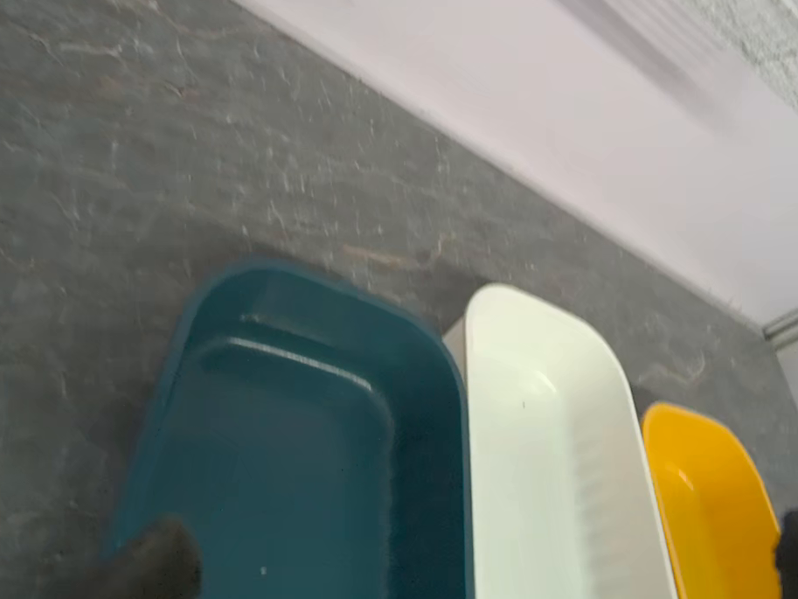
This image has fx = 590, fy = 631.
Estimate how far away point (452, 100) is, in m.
0.631
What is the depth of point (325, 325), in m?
0.366
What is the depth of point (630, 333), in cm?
64.2
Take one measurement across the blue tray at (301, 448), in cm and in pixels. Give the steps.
True span: about 16.4 cm
Edge pixels: (117, 510), (468, 502)
Span in the image = sqrt((468 - 117)^2 + (510 - 502)^2) = 351 px
